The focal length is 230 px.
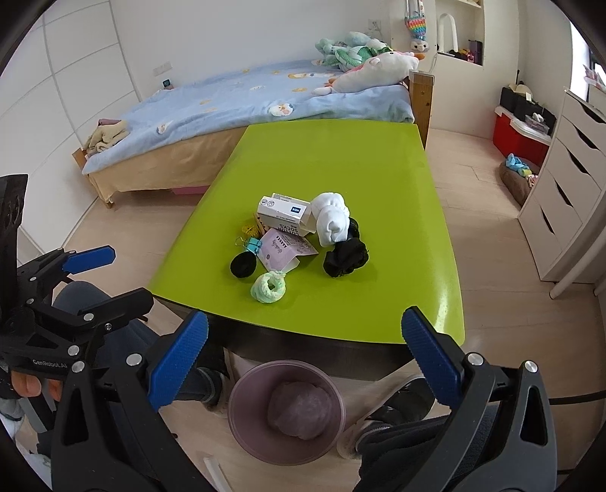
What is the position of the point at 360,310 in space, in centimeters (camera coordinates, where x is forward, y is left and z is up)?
(25.2, -6.6, -7.4)

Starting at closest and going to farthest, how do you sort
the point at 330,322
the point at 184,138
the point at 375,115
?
the point at 330,322
the point at 375,115
the point at 184,138

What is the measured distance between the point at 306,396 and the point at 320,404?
0.132 feet

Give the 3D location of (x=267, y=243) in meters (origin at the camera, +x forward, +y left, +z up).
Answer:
(0.313, 0.048, 0.003)

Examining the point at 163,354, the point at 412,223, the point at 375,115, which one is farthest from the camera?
the point at 375,115

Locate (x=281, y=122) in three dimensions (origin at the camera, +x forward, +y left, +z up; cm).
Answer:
(62.5, 6.2, 36.8)

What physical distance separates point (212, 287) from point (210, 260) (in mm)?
49

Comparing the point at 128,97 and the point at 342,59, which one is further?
the point at 128,97

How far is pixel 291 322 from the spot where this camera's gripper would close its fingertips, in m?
0.135

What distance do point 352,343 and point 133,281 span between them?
0.995 m

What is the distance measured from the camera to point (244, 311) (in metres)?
0.269

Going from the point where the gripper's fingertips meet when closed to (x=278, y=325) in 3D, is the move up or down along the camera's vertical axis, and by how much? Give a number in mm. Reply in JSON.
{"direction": "down", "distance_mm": 55}

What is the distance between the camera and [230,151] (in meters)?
0.764

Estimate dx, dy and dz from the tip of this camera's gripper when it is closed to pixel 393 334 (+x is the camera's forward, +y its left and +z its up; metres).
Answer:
(0.098, -0.098, -0.061)

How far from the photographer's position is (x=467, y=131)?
1.257 metres

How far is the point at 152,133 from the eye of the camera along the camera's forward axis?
0.758 metres

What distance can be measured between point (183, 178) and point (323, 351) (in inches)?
36.97

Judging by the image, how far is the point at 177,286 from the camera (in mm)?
305

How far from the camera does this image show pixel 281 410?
0.459 meters

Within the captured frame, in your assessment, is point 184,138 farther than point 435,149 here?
No

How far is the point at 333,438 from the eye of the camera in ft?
0.933

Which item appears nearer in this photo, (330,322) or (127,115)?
(330,322)

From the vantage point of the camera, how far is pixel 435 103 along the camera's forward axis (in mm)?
1198

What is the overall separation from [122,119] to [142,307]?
169.7cm

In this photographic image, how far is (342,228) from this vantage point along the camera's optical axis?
25.4 centimetres

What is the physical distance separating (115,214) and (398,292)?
1.708m

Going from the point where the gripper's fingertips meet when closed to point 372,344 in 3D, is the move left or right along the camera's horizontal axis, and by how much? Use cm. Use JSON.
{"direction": "right", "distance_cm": 7.6}
